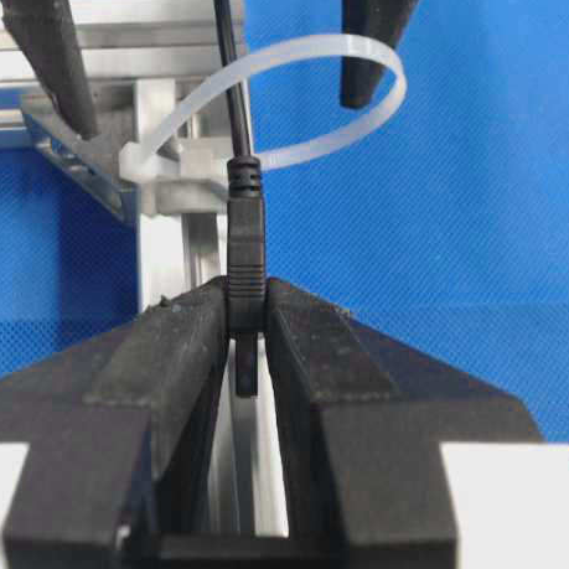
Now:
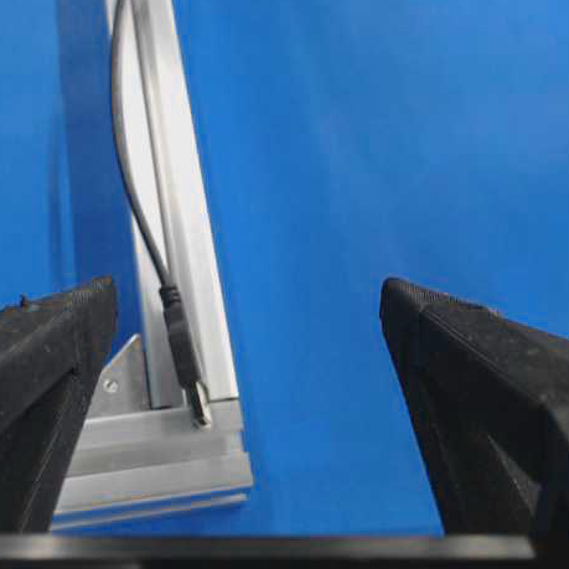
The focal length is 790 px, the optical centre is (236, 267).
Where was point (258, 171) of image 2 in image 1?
out of view
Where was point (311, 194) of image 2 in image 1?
out of view
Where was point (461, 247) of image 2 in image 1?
out of view
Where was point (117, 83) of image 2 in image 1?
out of view
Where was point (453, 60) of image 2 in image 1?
out of view
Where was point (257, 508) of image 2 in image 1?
out of view
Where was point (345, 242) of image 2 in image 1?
out of view
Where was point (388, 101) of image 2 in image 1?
out of view
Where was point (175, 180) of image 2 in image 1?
out of view
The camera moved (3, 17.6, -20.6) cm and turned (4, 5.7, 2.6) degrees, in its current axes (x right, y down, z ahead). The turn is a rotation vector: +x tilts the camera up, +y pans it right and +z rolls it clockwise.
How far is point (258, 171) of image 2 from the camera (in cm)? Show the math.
Same point in image 1: out of view, so can't triangulate
Estimated depth: about 35.8 cm
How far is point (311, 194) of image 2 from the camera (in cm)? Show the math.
Same point in image 1: out of view, so can't triangulate
Estimated depth: about 35.6 cm
